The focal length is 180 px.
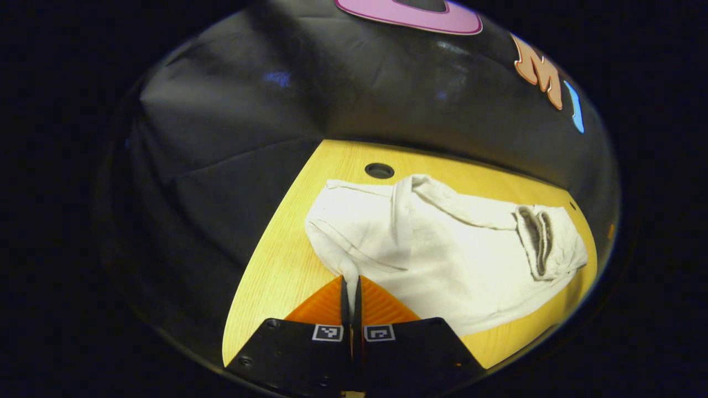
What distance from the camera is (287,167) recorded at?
1.367 ft

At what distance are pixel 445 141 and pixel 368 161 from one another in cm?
19.4

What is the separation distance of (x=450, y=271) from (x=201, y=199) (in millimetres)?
535

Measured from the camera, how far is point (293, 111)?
1.051 feet

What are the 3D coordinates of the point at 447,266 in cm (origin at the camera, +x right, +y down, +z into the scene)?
(10.3, 8.1, 16.2)

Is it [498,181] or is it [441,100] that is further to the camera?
[498,181]

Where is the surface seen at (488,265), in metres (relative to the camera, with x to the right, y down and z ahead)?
(0.167, 0.089, 0.157)

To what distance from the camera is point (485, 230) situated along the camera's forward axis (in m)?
0.200

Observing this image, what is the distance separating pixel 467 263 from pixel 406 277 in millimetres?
78

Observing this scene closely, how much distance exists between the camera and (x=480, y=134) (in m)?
0.307

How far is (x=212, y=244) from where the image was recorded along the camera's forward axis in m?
0.404

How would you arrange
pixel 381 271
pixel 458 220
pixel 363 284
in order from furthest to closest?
pixel 458 220, pixel 381 271, pixel 363 284

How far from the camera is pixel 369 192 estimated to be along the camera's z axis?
10.16 inches

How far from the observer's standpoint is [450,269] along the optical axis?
0.523 ft

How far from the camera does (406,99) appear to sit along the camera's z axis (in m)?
0.282

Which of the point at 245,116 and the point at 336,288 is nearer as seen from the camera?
the point at 336,288

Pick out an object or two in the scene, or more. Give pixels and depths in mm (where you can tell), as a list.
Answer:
- gathered waist (539, 240)
- cream trousers (442, 260): 169 mm

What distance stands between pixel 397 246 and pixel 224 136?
1.329 feet
